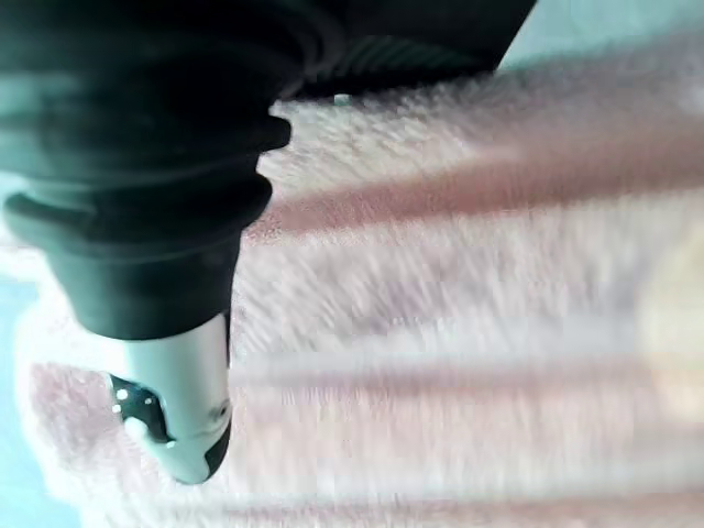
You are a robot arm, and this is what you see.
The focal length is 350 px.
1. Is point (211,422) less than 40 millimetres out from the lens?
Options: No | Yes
No
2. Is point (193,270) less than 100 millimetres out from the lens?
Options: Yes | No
Yes
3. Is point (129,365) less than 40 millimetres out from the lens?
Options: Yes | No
No
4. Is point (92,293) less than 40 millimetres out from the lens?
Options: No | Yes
No
